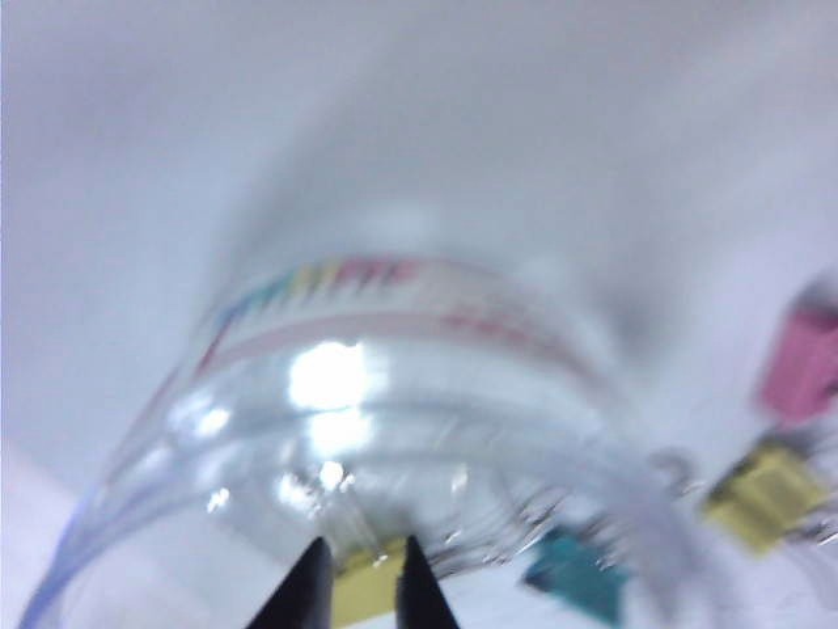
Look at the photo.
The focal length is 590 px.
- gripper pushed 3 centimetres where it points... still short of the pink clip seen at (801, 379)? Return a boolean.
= True
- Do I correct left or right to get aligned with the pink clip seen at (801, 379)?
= right
